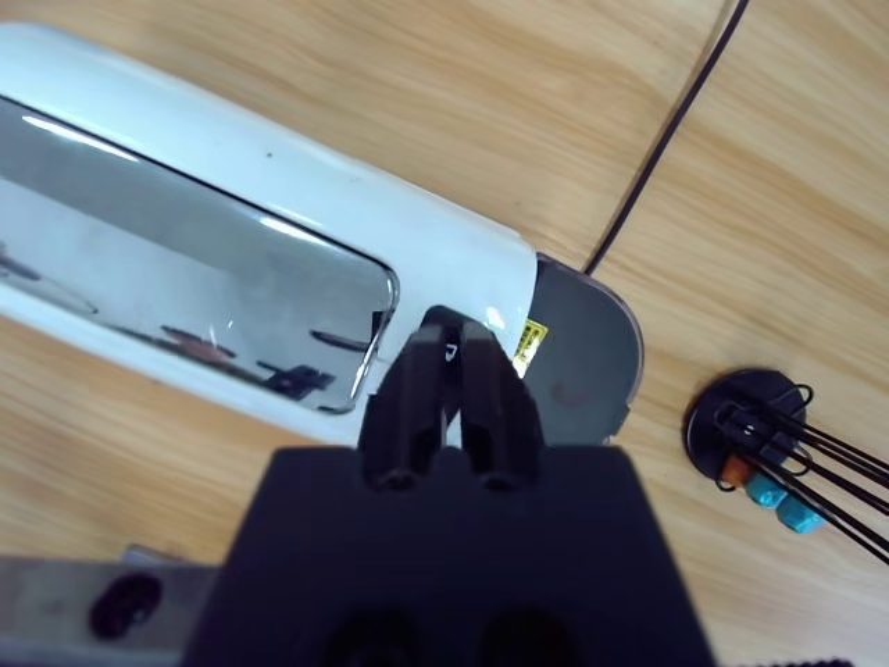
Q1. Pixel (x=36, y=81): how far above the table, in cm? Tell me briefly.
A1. Pixel (x=36, y=81) is 21 centimetres above the table.

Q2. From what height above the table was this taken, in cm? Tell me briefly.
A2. The camera is 34 centimetres above the table.

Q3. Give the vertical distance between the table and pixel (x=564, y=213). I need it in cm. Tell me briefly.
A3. Measured up from the table, pixel (x=564, y=213) is at 0 centimetres.

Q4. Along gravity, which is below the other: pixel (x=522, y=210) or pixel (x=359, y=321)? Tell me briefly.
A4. The one that's lower is pixel (x=522, y=210).

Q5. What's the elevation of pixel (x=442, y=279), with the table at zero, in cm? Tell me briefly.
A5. Pixel (x=442, y=279) is 22 centimetres above the table.

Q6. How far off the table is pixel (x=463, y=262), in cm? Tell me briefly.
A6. Measured up from the table, pixel (x=463, y=262) is at 21 centimetres.

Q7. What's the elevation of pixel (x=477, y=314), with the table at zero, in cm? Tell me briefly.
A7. Pixel (x=477, y=314) is 22 centimetres above the table.

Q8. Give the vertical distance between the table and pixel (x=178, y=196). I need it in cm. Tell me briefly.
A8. Pixel (x=178, y=196) is 21 centimetres above the table.

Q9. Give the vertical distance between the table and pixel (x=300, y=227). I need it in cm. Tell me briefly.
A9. Pixel (x=300, y=227) is 21 centimetres above the table.

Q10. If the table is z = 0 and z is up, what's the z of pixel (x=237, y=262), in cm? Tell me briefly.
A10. Pixel (x=237, y=262) is 22 centimetres above the table.

